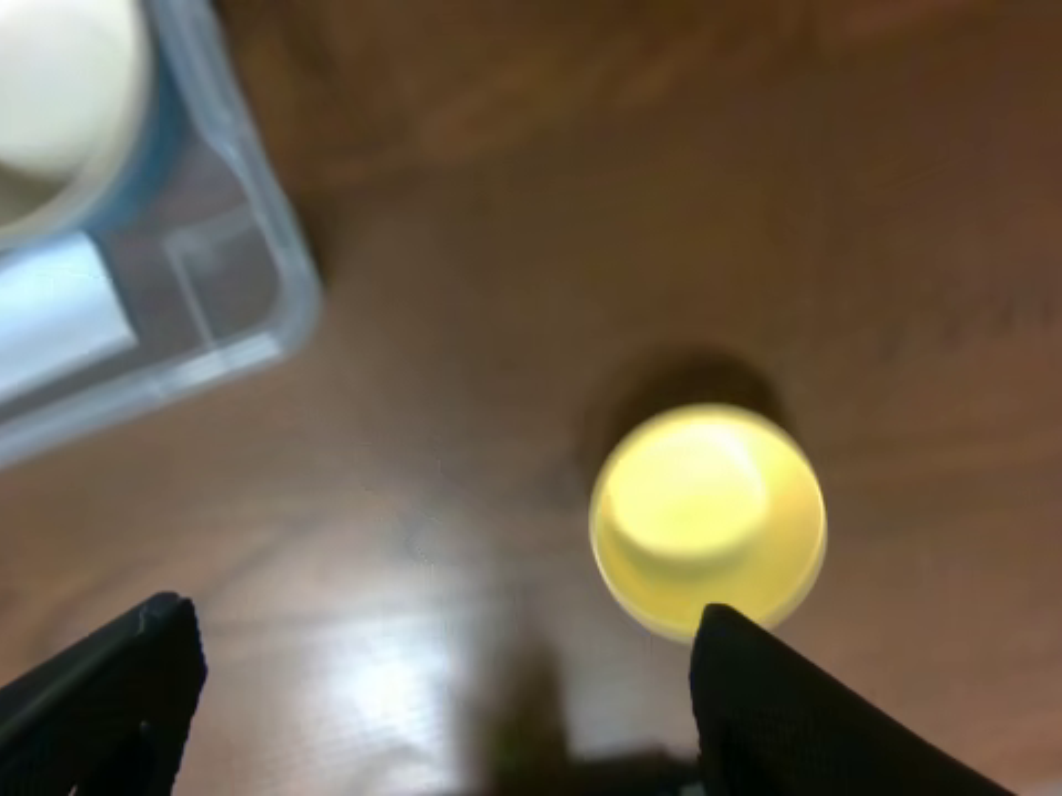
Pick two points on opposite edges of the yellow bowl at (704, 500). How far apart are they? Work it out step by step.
True size ≈ 12.3 cm
Opposite edges: (591, 541), (822, 498)
Apparent size = sqrt((822 - 591)^2 + (541 - 498)^2) = 235 px
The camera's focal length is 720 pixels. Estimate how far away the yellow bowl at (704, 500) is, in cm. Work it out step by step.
Distance = focal length * true size / apparent size = 720 * 12.3 / 235 = 37.7 cm
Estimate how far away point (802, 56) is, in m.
0.386
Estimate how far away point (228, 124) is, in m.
0.406
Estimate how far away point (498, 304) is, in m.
0.408
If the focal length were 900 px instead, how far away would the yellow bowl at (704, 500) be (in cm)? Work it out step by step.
Distance = focal length * true size / apparent size = 900 * 12.3 / 235 = 47.1 cm
